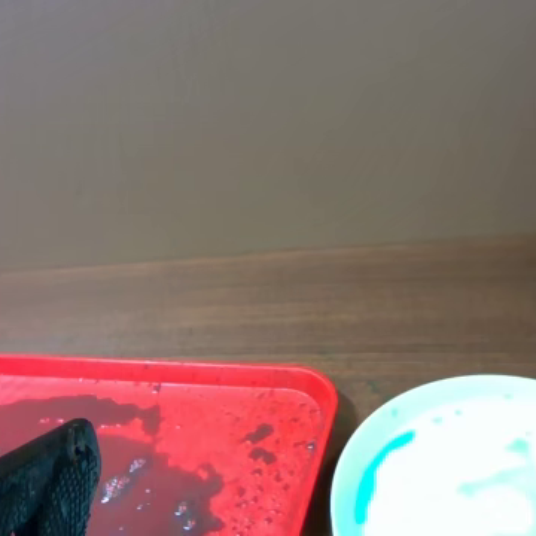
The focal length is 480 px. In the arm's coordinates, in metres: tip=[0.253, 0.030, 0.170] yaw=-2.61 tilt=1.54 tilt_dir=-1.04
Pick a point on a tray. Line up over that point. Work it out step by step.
Tray: pixel (213, 429)
Where the gripper would land: below the image
Error right in the image ≈ -0.113 m
Error up in the image ≈ 0.197 m
Image right, in the arm's axes = (cos(yaw), sin(yaw)) = (cos(-2.61), sin(-2.61)) = (-0.862, -0.507)
Image up, in the arm's axes = (-sin(yaw), cos(yaw)) = (0.507, -0.862)
Move = error right * image right + error up * image up = -0.113 * (-0.862, -0.507) + 0.197 * (0.507, -0.862) = (0.197, -0.113) m
New position = tip + move = (0.253, 0.030) + (0.197, -0.113) = (0.450, -0.083) m
Length of the move = sqrt(0.197^2 + (-0.113)^2) = 0.227 m
Lined up before moving (within 0.02 m)? 0.227 >= 0.02, so no
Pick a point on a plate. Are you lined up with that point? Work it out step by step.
Plate: pixel (448, 462)
Where the gripper would land: below the image
Error right in the image ≈ 0.051 m
Error up in the image ≈ 0.148 m
Image right, in the arm's axes = (cos(yaw), sin(yaw)) = (cos(-2.61), sin(-2.61)) = (-0.862, -0.507)
Image up, in the arm's axes = (-sin(yaw), cos(yaw)) = (0.507, -0.862)
Move = error right * image right + error up * image up = 0.051 * (-0.862, -0.507) + 0.148 * (0.507, -0.862) = (0.031, -0.153) m
New position = tip + move = (0.253, 0.030) + (0.031, -0.153) = (0.284, -0.123) m
Length of the move = sqrt(0.031^2 + (-0.153)^2) = 0.156 m
Lined up (within 0.02 m)? 0.156 >= 0.02, so no
